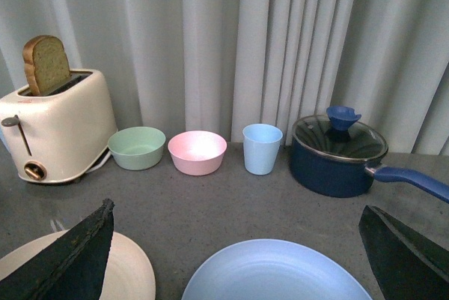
**If the wrist turned the camera toward the cream-beige plate at x=131, y=278, would it be turning right or left?**
left

**To retreat from the cream-beige plate at x=131, y=278, should a gripper at the image's centre head left or right in the picture?**
right

